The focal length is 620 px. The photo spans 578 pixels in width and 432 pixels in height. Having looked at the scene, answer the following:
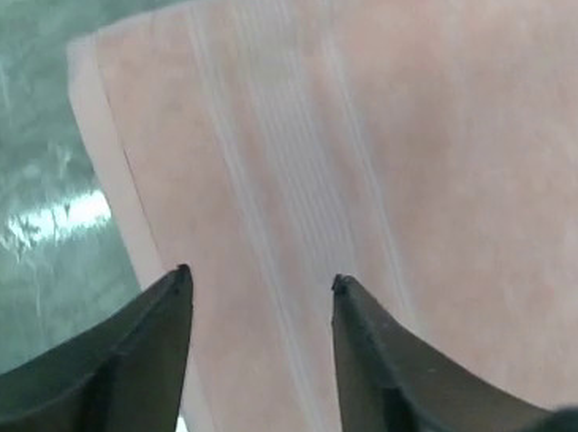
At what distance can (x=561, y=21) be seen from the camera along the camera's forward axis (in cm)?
34.0

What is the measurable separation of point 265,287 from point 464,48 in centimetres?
16.8

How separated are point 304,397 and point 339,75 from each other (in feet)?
0.571

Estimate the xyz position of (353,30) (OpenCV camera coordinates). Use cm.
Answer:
(3.4, -9.8, 32.6)

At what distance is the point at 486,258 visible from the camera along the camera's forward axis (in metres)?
0.344

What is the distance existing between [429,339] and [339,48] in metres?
0.166

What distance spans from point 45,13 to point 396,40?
0.592ft

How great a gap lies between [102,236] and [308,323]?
0.117 meters

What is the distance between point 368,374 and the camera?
3.66 inches

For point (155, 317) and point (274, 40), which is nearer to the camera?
point (155, 317)

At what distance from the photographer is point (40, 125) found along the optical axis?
1.015 ft

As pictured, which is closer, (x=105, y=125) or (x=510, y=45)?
(x=105, y=125)

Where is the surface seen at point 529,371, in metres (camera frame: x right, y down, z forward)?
(0.137, 0.088, 0.352)

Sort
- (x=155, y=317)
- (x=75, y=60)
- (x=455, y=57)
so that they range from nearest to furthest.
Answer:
(x=155, y=317), (x=75, y=60), (x=455, y=57)

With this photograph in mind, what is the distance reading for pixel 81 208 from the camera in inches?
12.38

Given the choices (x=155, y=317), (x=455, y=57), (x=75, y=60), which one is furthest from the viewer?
(x=455, y=57)

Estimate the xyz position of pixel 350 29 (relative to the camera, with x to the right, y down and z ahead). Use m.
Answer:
(0.033, -0.098, 0.325)

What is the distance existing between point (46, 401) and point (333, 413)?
0.286 meters

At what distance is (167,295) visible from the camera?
0.125 metres

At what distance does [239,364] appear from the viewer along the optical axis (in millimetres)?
330

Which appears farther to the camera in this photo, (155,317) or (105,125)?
(105,125)

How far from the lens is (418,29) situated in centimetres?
33.0

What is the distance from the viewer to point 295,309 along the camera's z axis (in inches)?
13.08
